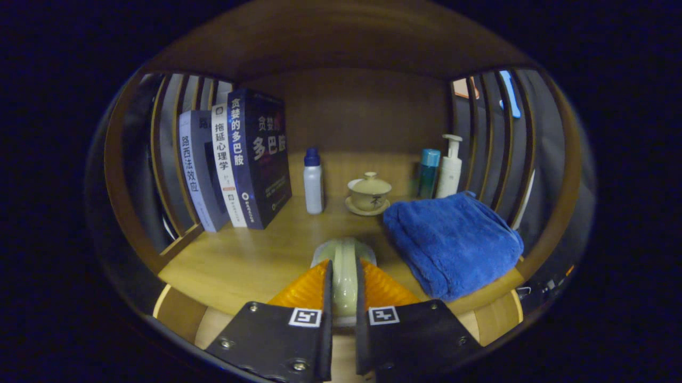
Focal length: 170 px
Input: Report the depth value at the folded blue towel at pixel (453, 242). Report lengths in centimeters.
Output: Roughly 15.4 centimeters.
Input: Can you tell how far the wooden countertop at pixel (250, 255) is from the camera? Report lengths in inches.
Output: Maybe 8.1 inches.
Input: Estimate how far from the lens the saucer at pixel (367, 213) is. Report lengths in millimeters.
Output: Estimated at 301 millimeters.
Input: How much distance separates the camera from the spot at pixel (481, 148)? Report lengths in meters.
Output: About 0.244 meters from the camera.
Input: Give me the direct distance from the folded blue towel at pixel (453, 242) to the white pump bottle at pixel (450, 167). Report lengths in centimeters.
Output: They're about 21.2 centimeters apart.
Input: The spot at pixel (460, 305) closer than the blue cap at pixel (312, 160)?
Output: Yes
